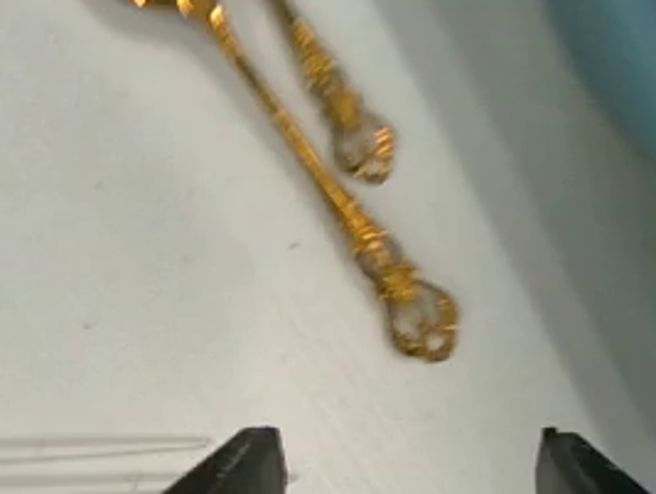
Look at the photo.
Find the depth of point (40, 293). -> 0.301 m
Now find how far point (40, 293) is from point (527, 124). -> 0.169 m
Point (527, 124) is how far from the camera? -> 0.335 m
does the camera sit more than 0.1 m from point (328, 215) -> yes
